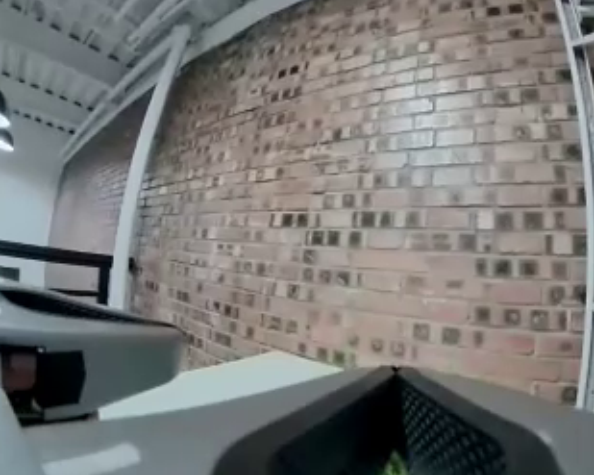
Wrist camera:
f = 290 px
Is the surface at [420, 222] located more distant from the camera compared to the surface at [483, 193]? Return JSON.
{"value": true}

The surface at [166, 104] and the surface at [420, 222]: distance? In centimetres, please. Return JSON.
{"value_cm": 204.9}

Depth of the surface at [462, 70] from the viewer? In centimetres, please. Return JSON.
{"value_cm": 68.4}

How far from the camera would you say the surface at [370, 0] is? In centimetres, please. Return JSON.
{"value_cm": 97.1}

